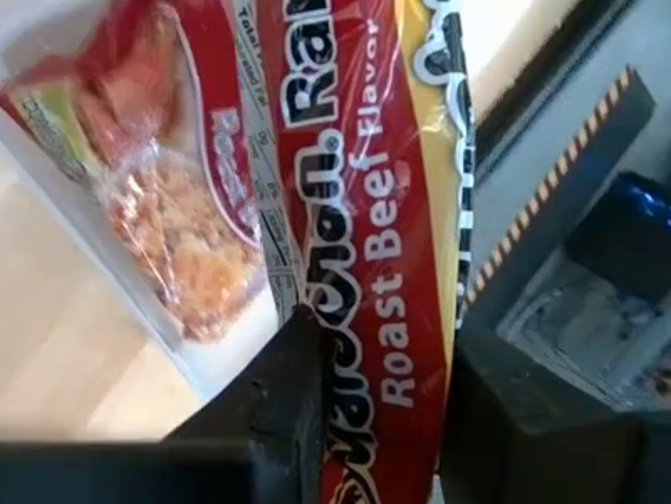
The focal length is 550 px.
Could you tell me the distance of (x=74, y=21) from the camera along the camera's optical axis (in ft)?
0.549

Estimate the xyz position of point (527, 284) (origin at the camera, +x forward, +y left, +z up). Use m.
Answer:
(2.413, -0.828, -0.141)

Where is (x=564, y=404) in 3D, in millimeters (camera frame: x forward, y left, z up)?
(67, -27, -18)

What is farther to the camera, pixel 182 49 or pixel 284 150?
pixel 182 49

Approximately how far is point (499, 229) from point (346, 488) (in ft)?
6.634

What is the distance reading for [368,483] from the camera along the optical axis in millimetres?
88

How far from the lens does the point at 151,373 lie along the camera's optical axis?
27.8 cm

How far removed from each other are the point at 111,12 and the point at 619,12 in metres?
0.270

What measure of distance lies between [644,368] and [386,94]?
263.6 cm

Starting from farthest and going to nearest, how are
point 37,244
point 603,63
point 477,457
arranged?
point 603,63
point 37,244
point 477,457

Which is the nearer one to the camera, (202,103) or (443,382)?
(443,382)

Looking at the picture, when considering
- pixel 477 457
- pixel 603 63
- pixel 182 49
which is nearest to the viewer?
pixel 477 457

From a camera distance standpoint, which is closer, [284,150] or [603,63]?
[284,150]

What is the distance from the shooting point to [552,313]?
2.674 metres

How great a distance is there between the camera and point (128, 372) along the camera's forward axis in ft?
0.880

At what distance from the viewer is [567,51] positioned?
308 mm

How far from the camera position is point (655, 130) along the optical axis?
7.608 feet

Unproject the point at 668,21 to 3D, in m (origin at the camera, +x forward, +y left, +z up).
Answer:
(1.947, -1.160, 0.806)

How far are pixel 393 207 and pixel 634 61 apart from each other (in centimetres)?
223.8

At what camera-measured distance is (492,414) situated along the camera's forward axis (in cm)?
6.7

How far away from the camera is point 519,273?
7.558 feet

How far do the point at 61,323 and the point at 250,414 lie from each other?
0.648 feet

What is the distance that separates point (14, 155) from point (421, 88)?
0.517 feet
